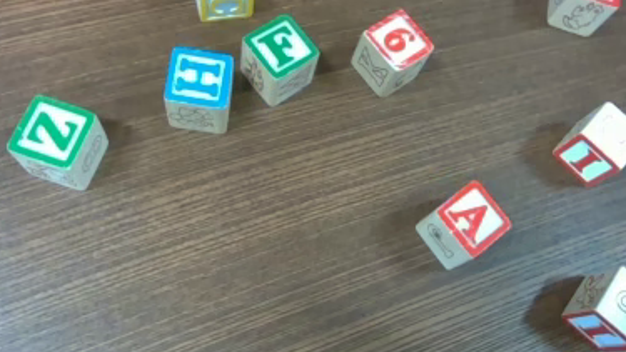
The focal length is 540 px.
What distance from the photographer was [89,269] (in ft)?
0.85

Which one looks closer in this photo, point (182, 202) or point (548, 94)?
point (182, 202)

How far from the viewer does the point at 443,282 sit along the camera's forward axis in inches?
11.05

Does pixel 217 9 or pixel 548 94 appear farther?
pixel 548 94

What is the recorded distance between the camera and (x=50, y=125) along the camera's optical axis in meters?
0.25

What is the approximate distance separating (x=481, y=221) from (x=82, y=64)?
0.737ft

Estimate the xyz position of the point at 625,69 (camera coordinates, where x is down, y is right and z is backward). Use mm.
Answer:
(-70, 204, -351)

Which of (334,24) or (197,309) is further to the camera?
(334,24)

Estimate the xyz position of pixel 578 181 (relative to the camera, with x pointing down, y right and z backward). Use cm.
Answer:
(0.3, 15.6, -31.5)

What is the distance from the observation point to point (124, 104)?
0.29 m

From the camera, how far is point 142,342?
250 millimetres

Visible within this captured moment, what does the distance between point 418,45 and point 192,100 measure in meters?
0.12

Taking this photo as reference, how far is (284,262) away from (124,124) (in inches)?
4.38

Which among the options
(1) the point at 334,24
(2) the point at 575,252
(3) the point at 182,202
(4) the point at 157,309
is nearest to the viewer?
(4) the point at 157,309

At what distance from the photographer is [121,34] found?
12.04 inches

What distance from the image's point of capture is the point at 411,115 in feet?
1.03

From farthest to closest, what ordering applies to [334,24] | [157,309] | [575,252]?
1. [334,24]
2. [575,252]
3. [157,309]

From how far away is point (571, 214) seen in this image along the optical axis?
12.06 inches

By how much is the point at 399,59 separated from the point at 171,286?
0.17 meters

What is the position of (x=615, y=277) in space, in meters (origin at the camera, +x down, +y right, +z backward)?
(0.050, 0.150, -0.262)

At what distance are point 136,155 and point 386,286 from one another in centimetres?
14.5

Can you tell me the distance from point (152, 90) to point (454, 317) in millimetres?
200

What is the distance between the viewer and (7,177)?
0.27 meters
